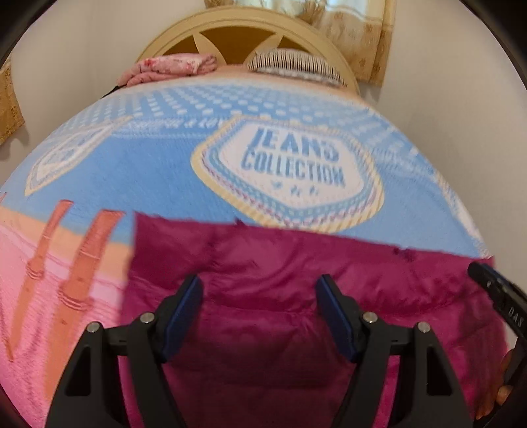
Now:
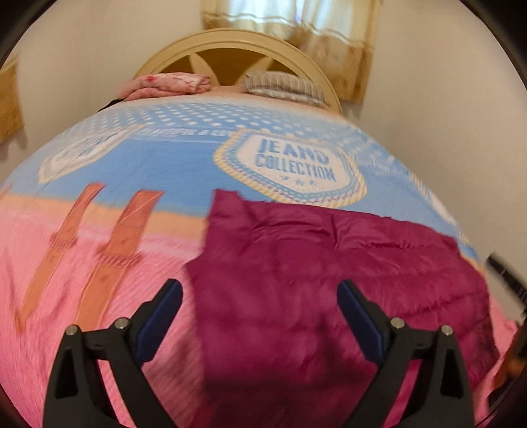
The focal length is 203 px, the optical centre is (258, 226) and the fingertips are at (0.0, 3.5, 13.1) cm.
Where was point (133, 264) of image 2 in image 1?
[87, 308]
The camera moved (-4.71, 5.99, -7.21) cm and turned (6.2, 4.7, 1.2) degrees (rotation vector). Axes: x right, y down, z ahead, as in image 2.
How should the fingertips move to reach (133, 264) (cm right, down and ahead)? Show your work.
Match in image 1: (87, 308)
Lens distortion: too large to triangulate
Depth by eye: about 18.4 cm
Right of the camera: about -13.3 cm
Down from the camera: about 4.1 cm
Offset = (right, down, depth) - fingertips = (-13.3, 4.1, 18.4) - (0.0, 3.5, 13.1) = (-13.3, 0.6, 5.3) cm
Would closing now pinch that exact spot? no
